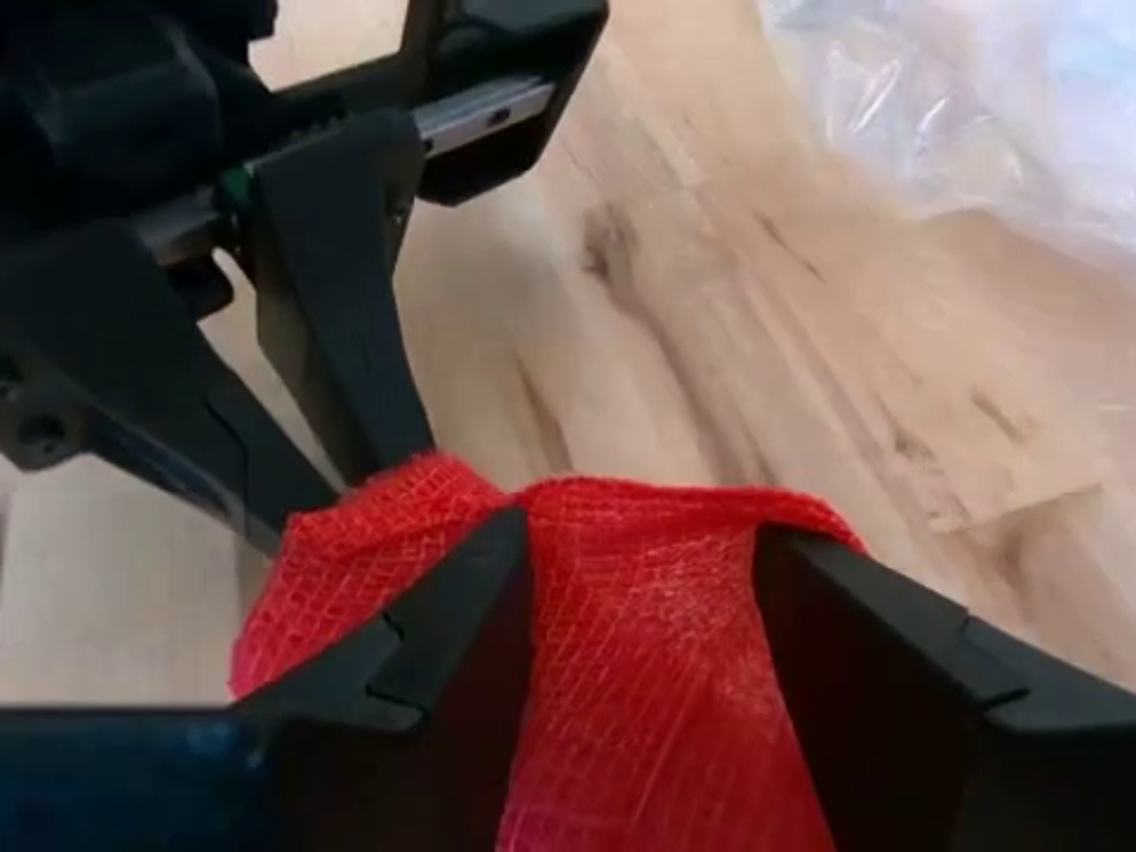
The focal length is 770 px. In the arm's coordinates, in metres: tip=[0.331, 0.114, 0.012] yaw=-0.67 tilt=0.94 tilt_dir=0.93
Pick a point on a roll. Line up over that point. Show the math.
Roll: at (621, 628)
Going straight down, the gripper lands at: (656, 552)
Gap right in the picture ≈ -0.005 m
Gap up in the picture ≈ -0.013 m
Picture right, in the arm's axes = (cos(yaw), sin(yaw)) = (cos(-0.67), sin(-0.67)) = (0.784, -0.621)
Picture up, in the arm's axes = (-sin(yaw), cos(yaw)) = (0.621, 0.784)
Move = gap right × picture right + gap up × picture up = -0.005 × (0.784, -0.621) + (-0.013) × (0.621, 0.784) = (-0.012, -0.007) m
Goal = tip + move = (0.331, 0.114) + (-0.012, -0.007) = (0.319, 0.107) m
Length of the move = √((-0.012)² + (-0.007)²) = 0.014 m
Lined up before the move (within 0.02 m)? 0.014 < 0.02, so yes
